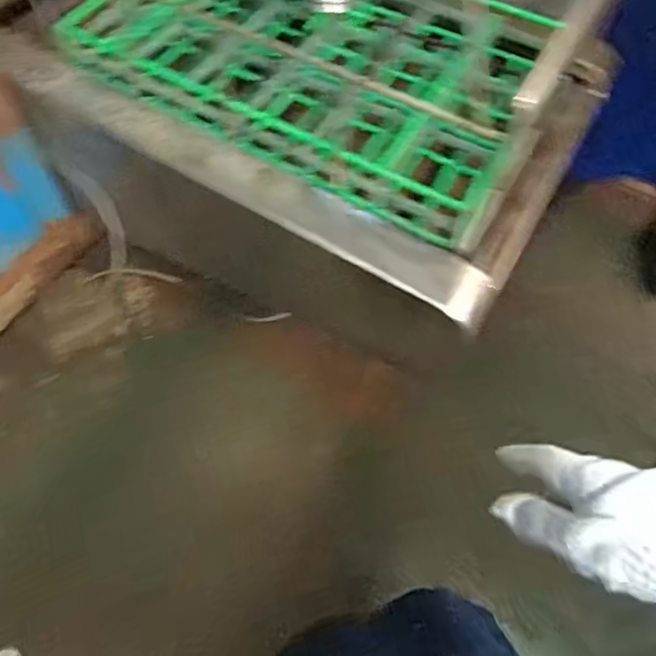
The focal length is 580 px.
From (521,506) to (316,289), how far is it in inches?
37.52

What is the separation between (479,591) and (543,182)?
84.5 centimetres

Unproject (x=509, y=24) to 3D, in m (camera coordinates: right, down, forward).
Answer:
(0.327, -0.549, 0.989)

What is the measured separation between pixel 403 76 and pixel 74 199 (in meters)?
0.787

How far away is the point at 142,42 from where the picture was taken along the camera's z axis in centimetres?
100.7

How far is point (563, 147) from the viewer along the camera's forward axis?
1131 millimetres

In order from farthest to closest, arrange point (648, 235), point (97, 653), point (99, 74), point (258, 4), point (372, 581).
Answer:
point (648, 235), point (372, 581), point (97, 653), point (258, 4), point (99, 74)

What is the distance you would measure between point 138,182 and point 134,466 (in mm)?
698

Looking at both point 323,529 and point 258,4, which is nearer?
point 258,4

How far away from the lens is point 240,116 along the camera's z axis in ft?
2.893

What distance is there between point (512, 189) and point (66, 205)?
946 millimetres

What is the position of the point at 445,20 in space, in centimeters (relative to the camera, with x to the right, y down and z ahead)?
(21.4, -56.0, 98.8)

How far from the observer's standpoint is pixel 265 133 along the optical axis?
89.0cm

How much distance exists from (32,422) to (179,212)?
2.119 ft

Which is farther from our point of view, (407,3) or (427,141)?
(407,3)

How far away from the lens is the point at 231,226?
127.8 centimetres

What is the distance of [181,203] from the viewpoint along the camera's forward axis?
1.225 metres

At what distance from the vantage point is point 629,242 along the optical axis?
5.499 ft

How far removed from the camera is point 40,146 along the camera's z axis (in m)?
1.119

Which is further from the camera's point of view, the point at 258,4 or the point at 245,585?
the point at 245,585

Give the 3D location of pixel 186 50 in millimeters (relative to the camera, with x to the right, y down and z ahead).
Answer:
(-281, -549, 1051)

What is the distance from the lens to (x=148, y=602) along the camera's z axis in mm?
1361

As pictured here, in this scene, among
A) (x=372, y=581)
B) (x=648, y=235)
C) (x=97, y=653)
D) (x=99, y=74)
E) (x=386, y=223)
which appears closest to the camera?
(x=386, y=223)
